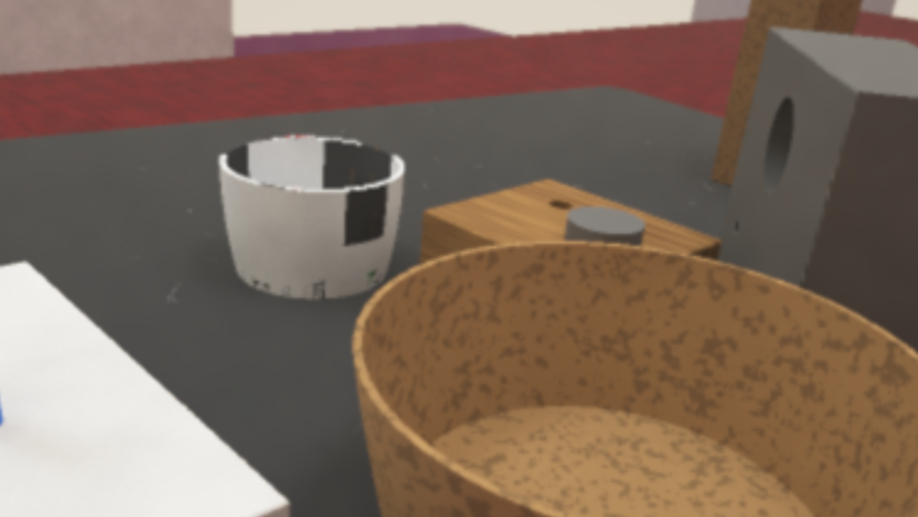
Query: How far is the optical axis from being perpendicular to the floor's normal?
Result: 22°
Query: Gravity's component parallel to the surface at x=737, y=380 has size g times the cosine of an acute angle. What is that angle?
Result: 11°
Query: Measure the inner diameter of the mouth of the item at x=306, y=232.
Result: 2 inches
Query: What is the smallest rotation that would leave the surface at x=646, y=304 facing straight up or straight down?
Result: 80°
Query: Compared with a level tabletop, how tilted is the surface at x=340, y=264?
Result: 82°
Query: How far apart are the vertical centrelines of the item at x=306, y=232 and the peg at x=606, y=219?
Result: 4 inches
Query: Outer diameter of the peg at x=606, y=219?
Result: 1 inch
